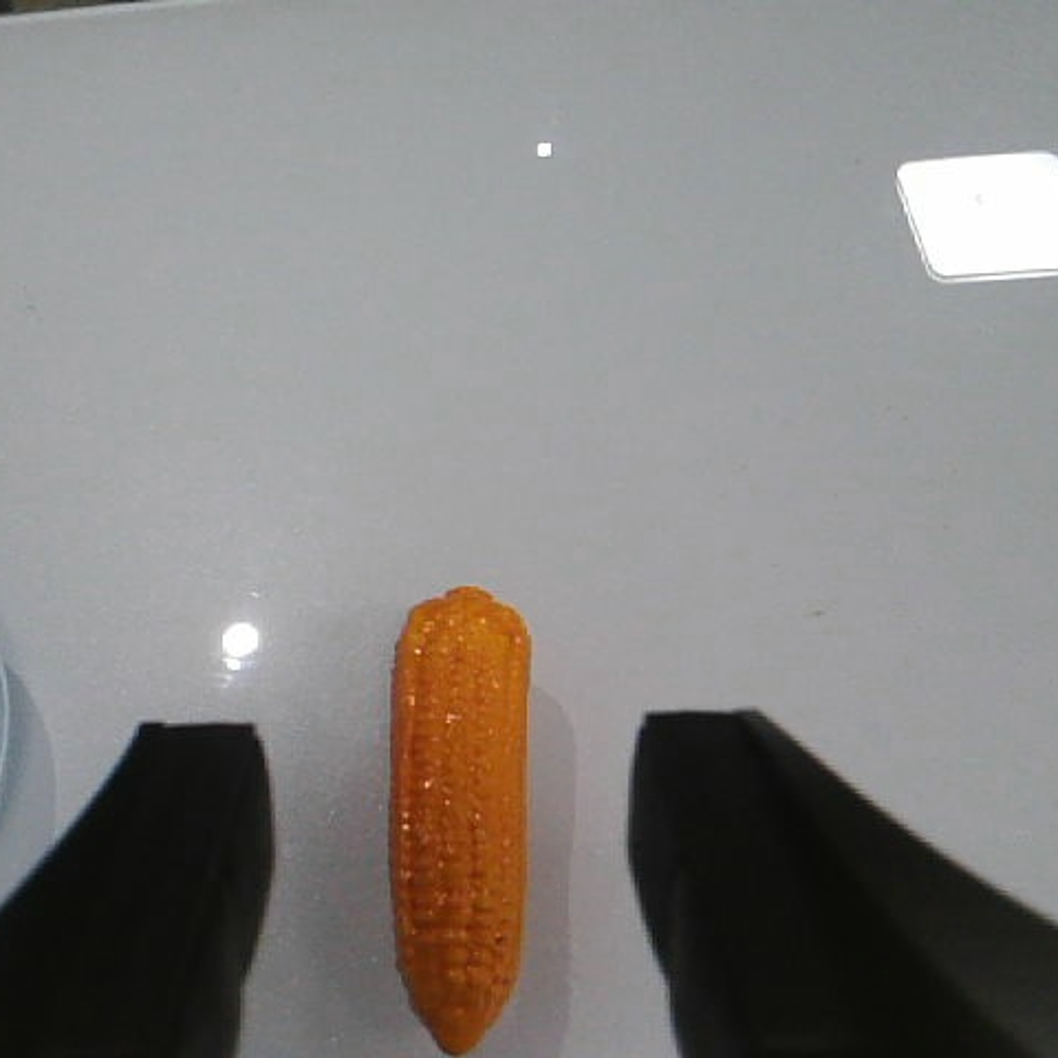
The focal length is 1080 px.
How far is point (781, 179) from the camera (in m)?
0.521
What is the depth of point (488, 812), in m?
0.322
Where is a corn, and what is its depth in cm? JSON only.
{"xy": [459, 814], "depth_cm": 32.0}
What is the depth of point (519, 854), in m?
0.324
